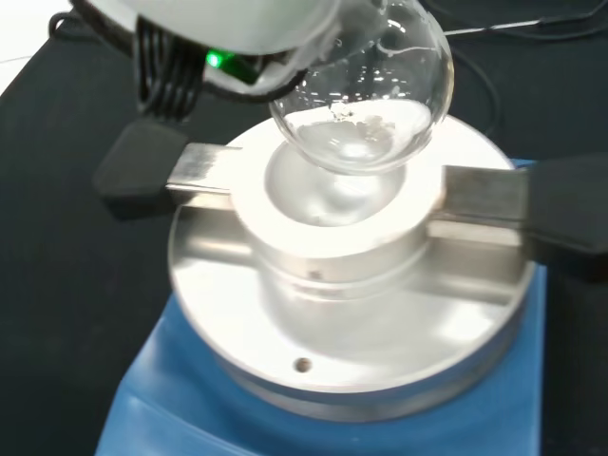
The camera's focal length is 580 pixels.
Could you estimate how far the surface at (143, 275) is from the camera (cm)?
It's about 34.6 centimeters away.
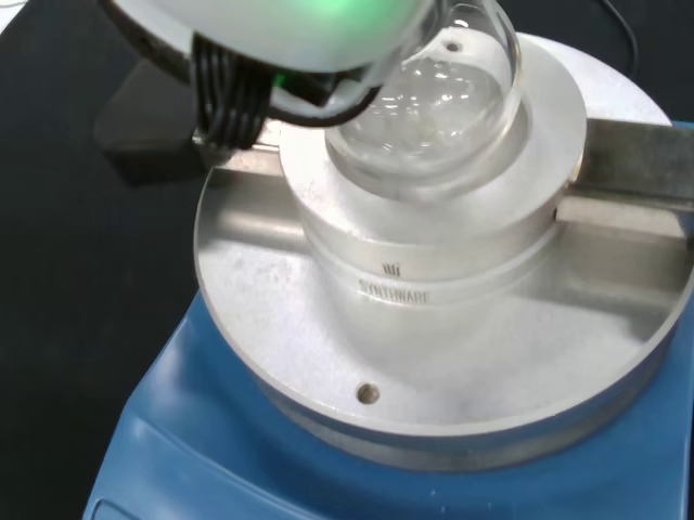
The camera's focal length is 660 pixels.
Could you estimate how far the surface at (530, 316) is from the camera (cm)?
It's about 16.7 centimeters away.
